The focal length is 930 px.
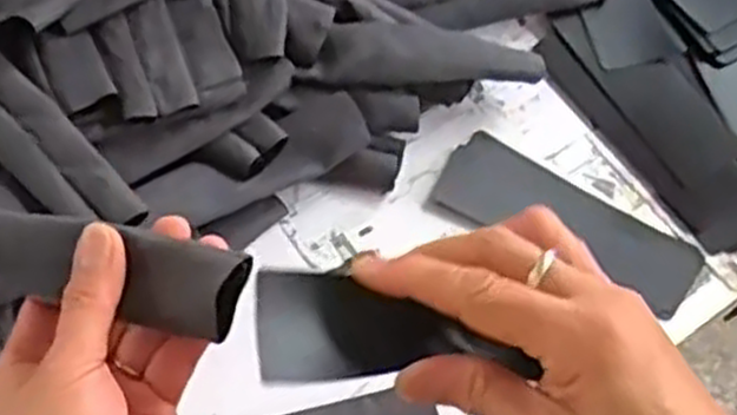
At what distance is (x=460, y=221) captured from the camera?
55.5cm

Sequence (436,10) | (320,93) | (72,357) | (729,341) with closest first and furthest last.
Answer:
(72,357)
(320,93)
(436,10)
(729,341)

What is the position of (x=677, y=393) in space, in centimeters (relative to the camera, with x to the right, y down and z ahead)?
(10.0, 6.1, 31.1)

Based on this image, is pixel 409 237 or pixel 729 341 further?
pixel 729 341

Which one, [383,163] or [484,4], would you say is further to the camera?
[484,4]

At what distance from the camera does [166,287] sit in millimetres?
344

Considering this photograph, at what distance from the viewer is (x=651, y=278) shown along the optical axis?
554 mm

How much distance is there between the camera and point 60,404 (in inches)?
12.44

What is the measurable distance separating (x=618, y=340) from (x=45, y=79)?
12.63 inches

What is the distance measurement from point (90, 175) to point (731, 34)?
1.341ft

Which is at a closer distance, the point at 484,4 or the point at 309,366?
the point at 309,366

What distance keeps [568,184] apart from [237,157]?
0.660ft

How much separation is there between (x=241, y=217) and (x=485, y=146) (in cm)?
15.9

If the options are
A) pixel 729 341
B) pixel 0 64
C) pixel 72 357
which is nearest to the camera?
pixel 72 357

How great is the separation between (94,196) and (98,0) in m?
0.12

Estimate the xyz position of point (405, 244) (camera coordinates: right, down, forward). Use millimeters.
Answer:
(21, 22, 548)

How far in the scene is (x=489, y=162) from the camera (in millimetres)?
576

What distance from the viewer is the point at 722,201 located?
574 mm

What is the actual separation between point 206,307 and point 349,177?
0.745 feet

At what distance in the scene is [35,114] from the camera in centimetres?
46.4

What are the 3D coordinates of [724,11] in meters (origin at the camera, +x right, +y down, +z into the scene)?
(0.225, -0.124, 0.626)

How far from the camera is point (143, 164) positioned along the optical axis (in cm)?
49.4

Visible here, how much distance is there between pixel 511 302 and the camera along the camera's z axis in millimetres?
322
